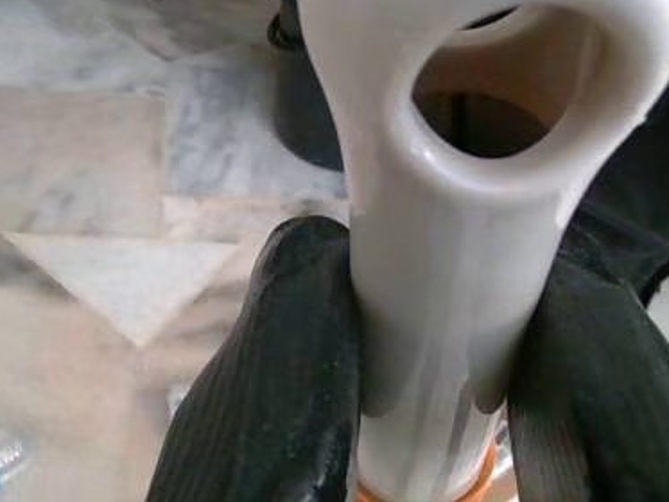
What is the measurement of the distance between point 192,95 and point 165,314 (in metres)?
0.42

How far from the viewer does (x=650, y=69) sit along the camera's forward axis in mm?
58

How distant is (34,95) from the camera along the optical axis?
1.10 meters

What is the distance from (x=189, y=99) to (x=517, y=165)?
1.16 metres

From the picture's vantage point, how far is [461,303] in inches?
2.85

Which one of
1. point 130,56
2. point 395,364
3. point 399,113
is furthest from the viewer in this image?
point 130,56

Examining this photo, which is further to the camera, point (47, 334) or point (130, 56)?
point (130, 56)

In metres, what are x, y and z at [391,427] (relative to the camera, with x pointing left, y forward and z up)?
(-0.007, 0.095, -0.023)

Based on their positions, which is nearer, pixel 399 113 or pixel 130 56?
pixel 399 113

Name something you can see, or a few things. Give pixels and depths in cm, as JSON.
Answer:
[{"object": "broom handle", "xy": [501, 58], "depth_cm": 6.6}]

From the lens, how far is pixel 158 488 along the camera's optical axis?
0.215 feet

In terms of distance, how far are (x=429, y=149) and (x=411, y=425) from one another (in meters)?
0.04

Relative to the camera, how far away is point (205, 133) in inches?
44.60

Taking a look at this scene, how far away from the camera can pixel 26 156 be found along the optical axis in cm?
102.8

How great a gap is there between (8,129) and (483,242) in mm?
1108

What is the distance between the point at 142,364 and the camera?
878 mm

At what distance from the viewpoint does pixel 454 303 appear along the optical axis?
0.238 ft

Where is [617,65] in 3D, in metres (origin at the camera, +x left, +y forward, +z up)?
(-0.023, 0.058, 0.015)
